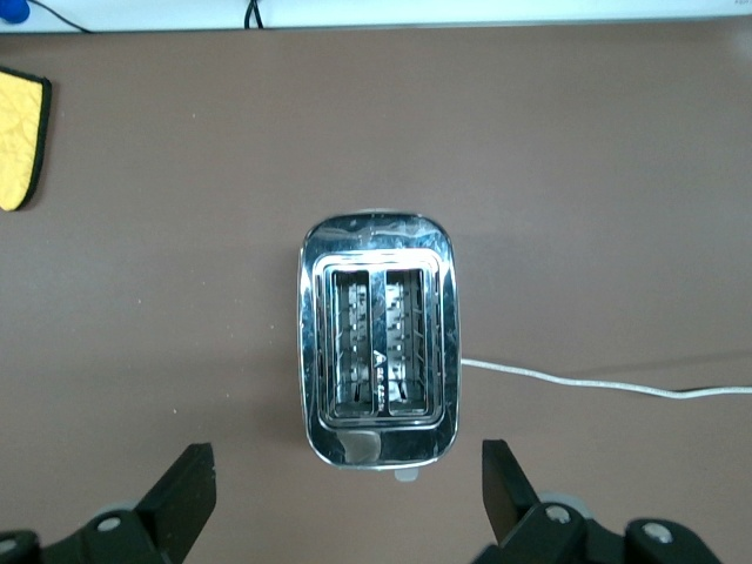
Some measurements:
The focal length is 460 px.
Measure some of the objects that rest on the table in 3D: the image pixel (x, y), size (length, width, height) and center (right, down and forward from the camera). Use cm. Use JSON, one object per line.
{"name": "silver toaster", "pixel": [380, 351], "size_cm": [24.4, 14.9, 18.5], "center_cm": [0.2, 5.8, 52.2]}

